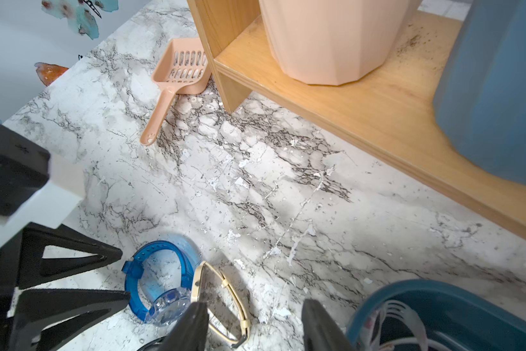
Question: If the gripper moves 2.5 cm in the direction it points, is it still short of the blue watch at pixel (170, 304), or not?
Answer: yes

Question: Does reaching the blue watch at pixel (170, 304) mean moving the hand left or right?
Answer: left

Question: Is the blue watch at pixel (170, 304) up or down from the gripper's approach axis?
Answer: down

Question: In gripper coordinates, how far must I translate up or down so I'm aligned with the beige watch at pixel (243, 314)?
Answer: down 8.6 cm

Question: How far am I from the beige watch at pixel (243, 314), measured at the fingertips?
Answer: around 10.6 cm

